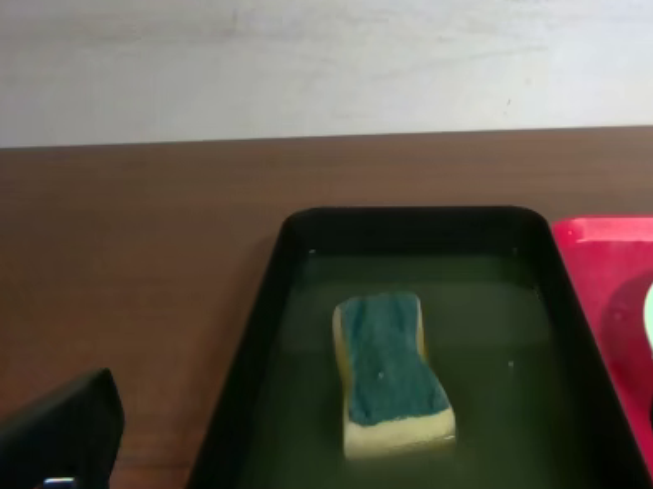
The red tray at pixel x=618, y=250 would vanish from the frame earliest under a pan in which direction, right or left?
[a] left
[b] right

[a] left

If something struck the red tray at pixel x=618, y=250 on its left as seen in the photo, would the red tray at pixel x=618, y=250 move toward the middle or the edge of the frame?
[a] the middle
[b] the edge

[b] the edge

